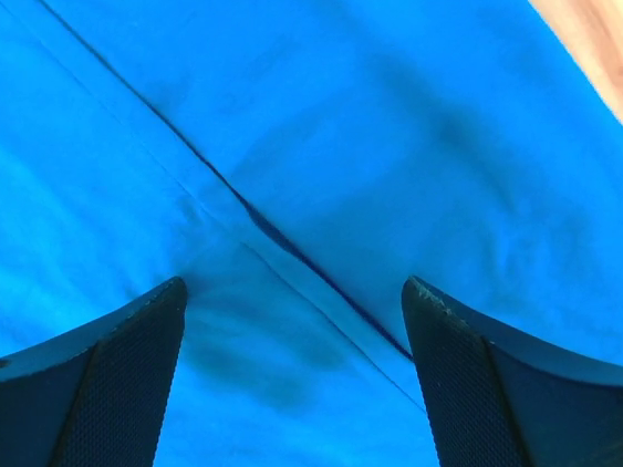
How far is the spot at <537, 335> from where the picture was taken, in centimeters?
16.8 centimeters
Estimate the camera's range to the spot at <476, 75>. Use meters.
0.134 meters
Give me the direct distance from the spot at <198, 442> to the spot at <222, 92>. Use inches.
5.1 inches
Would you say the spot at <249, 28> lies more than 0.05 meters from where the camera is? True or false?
true
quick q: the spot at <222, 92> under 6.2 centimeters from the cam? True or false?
false
